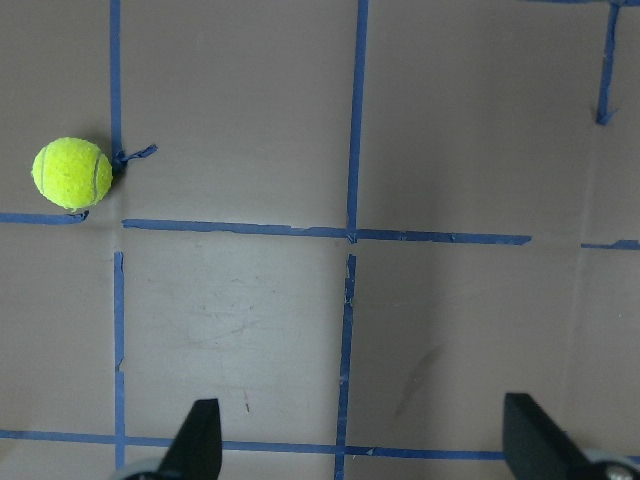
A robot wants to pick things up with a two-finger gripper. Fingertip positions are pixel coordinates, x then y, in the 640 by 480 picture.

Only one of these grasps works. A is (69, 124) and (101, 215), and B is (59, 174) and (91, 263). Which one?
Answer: A

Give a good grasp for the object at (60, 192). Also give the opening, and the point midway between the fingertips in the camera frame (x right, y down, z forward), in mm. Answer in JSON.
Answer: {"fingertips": [[75, 126], [79, 217]], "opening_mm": 85, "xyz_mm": [-233, -63, 435]}

